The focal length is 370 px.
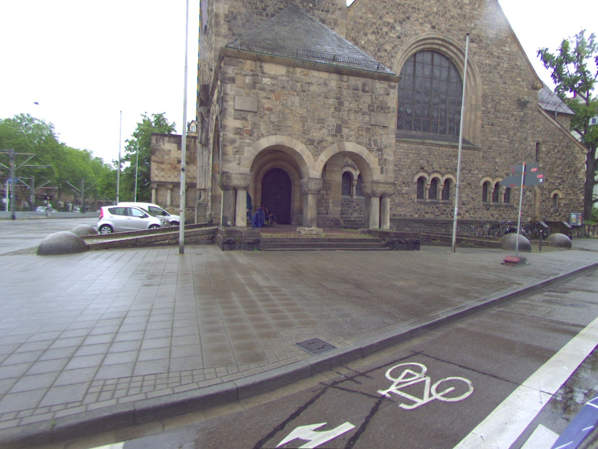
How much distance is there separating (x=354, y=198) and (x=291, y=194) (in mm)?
4286

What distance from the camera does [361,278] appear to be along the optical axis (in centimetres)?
782

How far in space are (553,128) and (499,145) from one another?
6.53 m

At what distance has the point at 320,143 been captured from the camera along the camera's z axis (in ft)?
46.4

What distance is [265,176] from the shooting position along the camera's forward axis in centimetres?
2000

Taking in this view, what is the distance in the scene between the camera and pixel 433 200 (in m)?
24.4

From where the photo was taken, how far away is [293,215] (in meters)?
20.0

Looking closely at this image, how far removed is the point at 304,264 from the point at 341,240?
404 cm

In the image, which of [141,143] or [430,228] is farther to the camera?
[141,143]

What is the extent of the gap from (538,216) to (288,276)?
27.7 metres

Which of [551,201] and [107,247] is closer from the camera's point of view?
[107,247]

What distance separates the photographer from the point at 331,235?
14043 millimetres

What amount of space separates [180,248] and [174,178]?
17.0 meters

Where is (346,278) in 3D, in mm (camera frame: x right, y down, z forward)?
(994, 1088, 7794)

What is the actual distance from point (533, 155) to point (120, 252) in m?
27.6

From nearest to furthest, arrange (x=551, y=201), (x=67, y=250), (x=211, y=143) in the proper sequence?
(x=67, y=250) → (x=211, y=143) → (x=551, y=201)

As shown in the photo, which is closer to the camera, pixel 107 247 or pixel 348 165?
pixel 107 247

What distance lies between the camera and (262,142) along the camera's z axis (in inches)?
530

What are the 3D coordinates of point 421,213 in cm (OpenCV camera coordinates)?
(788, -68, 2390)

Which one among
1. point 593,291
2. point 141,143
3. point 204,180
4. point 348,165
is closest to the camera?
point 593,291

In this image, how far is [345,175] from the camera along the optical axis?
891 inches

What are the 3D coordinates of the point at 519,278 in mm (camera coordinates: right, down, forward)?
(5254, 1230, 8853)

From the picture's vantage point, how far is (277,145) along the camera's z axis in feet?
45.5
